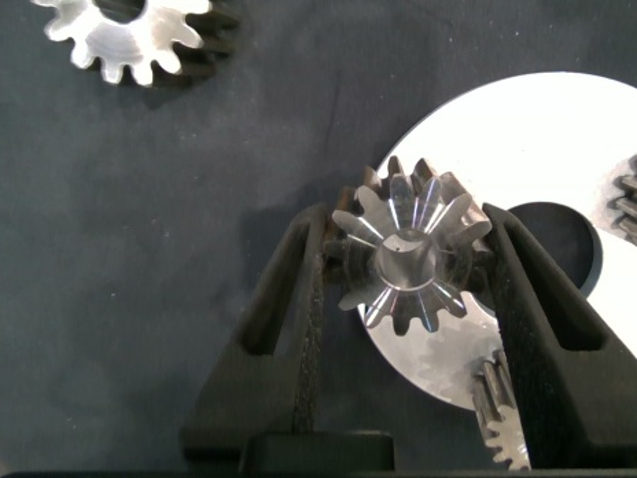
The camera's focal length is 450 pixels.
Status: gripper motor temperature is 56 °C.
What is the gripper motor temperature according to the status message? The gripper motor temperature is 56 °C.
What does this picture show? A black two-fingered gripper holds a shiny metal gear above a dark surface, with a pale round plate and other gears nearby.
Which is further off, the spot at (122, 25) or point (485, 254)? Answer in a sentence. I'd go with the spot at (122, 25).
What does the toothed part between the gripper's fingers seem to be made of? Shiny metal
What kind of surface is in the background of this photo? A dark, flat surface
